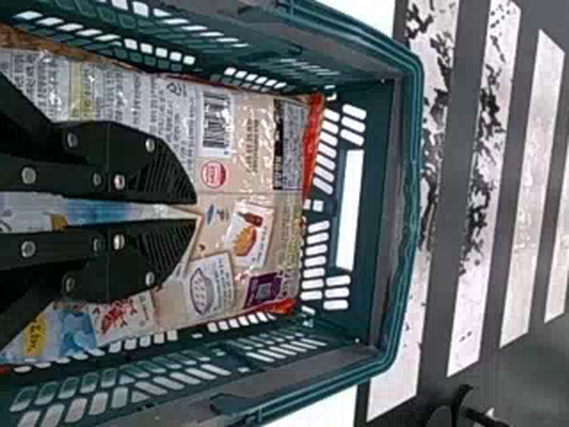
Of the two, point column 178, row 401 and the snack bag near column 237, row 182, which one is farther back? The snack bag near column 237, row 182, by depth.
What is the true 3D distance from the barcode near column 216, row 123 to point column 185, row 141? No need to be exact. It's about 2cm.
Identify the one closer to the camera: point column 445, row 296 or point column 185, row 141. The closer one is point column 185, row 141.
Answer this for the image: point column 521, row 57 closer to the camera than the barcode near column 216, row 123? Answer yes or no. no
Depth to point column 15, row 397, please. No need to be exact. Looks like 19cm.
